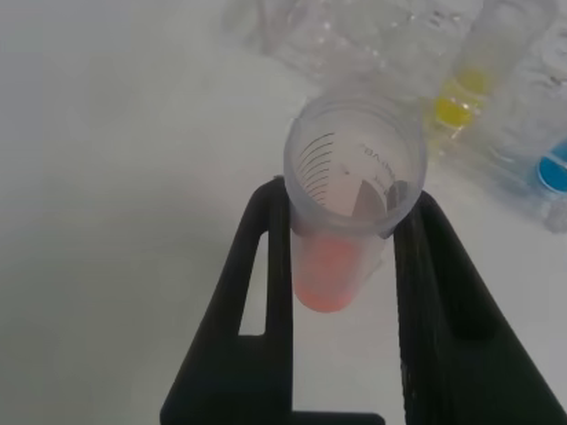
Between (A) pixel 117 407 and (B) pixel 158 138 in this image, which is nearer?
(A) pixel 117 407

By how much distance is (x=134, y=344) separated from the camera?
277 mm

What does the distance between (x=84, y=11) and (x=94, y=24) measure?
14 mm

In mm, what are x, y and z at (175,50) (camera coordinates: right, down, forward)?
(-79, -119, 331)

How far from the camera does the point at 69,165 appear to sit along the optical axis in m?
0.311

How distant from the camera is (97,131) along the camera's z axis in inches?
12.46

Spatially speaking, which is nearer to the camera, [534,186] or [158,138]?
[534,186]

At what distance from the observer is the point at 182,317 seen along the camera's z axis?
0.280 metres

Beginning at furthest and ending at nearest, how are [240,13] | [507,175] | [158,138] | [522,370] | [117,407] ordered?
1. [240,13]
2. [158,138]
3. [507,175]
4. [117,407]
5. [522,370]

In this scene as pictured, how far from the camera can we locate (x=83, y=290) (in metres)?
0.287

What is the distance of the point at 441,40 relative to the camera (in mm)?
309

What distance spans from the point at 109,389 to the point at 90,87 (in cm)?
20.7

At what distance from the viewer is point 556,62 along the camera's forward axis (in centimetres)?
31.4

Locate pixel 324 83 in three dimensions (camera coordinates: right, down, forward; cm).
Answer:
(2.9, -9.2, 31.8)

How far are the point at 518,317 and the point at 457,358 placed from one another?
23.2 cm

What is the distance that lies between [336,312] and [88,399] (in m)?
0.157

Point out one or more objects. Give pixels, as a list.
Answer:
- clear tube rack (335,6)

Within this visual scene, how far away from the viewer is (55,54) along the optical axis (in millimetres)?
334
